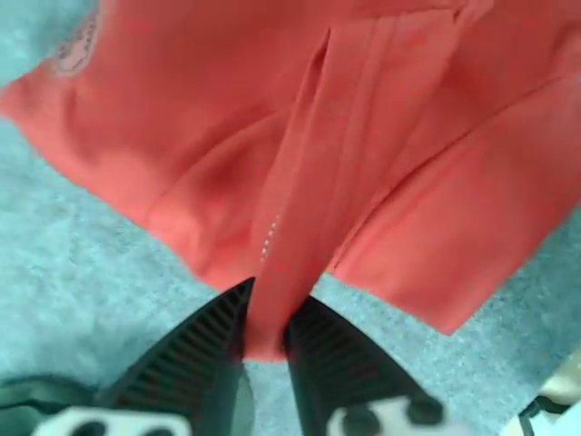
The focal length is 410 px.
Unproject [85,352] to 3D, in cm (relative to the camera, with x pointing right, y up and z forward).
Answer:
(-12.0, -7.9, 24.2)

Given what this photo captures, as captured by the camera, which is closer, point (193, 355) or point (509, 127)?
point (193, 355)

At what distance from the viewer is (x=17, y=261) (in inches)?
8.86

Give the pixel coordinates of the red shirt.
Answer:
(345, 163)

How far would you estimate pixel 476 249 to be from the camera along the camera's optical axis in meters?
0.169

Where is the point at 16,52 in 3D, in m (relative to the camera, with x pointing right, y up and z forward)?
(-0.126, 0.077, 0.188)

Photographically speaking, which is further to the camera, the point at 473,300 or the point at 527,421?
the point at 527,421

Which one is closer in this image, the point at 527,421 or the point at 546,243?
the point at 546,243

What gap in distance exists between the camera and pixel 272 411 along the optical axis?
24.7 centimetres

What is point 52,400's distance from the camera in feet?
0.782

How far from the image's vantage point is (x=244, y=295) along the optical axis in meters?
0.122

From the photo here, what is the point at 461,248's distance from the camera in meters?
0.170

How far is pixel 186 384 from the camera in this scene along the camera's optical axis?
0.087 metres

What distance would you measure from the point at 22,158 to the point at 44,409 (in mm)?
143

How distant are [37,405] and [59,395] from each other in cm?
1.4

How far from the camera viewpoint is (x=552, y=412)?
22.8cm

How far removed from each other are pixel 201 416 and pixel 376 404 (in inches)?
1.32

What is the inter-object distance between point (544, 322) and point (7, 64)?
29.4cm
